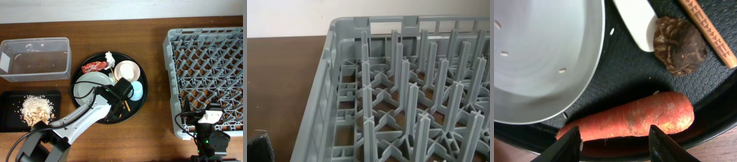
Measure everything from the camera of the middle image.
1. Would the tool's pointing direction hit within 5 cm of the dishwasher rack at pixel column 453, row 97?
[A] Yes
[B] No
[B]
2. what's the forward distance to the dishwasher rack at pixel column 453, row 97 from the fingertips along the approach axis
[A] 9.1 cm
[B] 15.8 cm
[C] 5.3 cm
[B]
